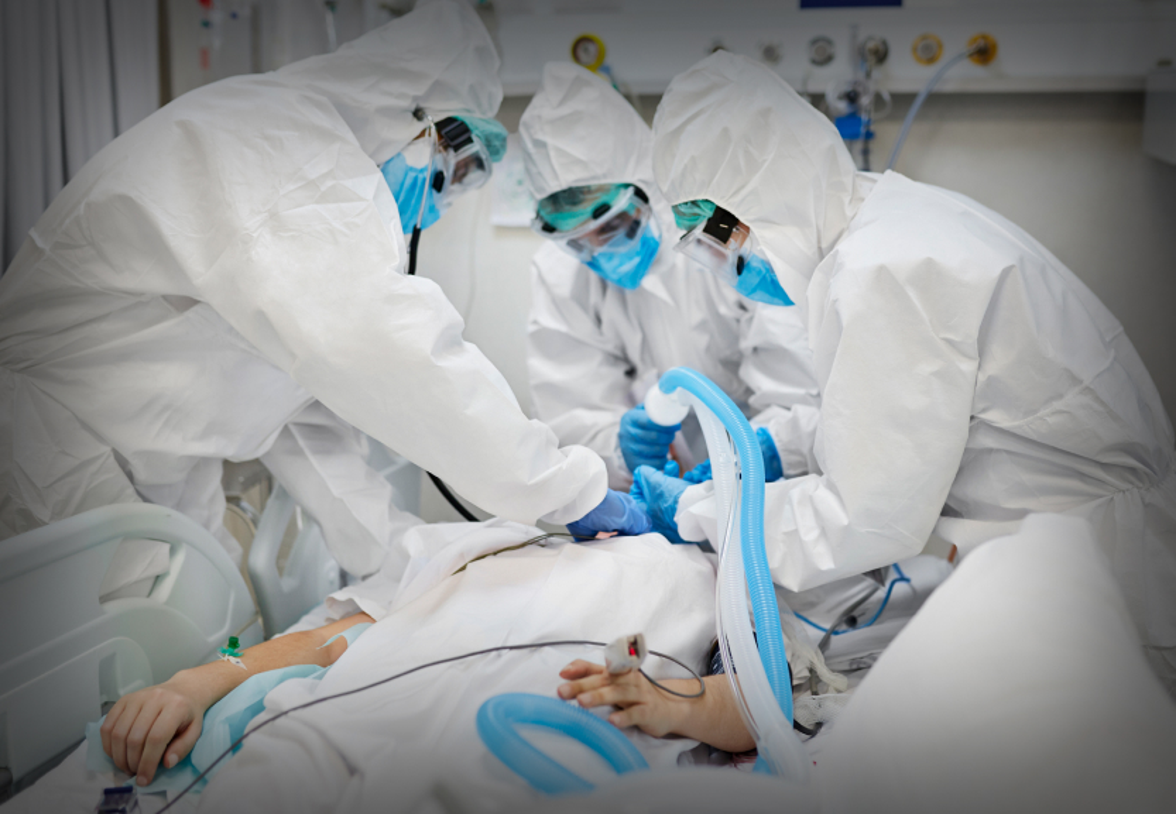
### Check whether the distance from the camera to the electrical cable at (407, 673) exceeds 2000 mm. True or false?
False.

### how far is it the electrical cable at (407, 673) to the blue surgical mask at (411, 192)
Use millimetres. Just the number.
720

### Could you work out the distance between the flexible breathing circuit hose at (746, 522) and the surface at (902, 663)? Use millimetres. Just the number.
356

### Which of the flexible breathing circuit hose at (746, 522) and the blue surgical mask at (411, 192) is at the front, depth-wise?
flexible breathing circuit hose

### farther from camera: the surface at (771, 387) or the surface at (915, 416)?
surface at (771, 387)

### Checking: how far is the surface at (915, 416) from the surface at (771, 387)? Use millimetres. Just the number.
587

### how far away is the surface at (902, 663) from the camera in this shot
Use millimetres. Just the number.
777

